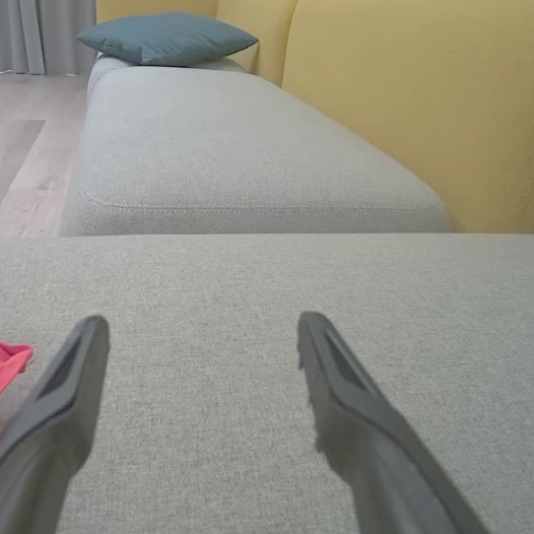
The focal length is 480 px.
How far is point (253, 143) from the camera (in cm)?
76.1
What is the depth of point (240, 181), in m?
0.662
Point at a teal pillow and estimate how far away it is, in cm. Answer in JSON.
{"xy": [171, 37], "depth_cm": 158.0}
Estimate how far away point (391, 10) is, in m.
0.936
